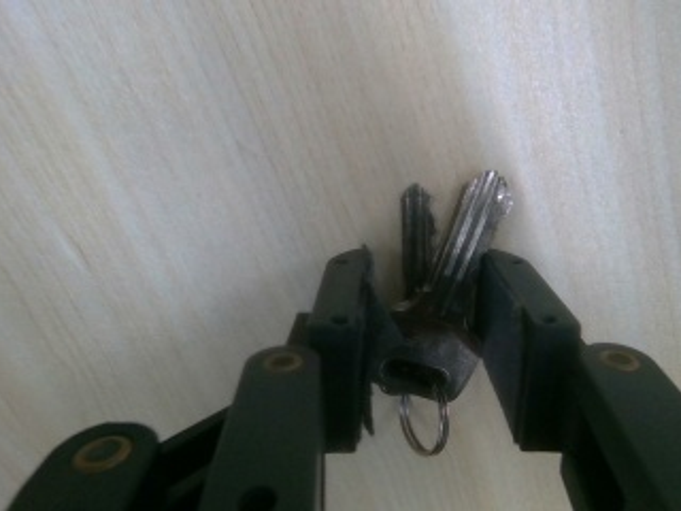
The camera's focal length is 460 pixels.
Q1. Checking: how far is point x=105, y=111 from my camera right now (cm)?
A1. 11.0 centimeters

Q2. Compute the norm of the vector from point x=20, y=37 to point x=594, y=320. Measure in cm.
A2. 15.2 centimeters

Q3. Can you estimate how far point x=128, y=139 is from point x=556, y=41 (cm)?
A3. 9.9 centimeters

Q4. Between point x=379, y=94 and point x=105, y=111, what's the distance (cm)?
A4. 6.3 centimeters

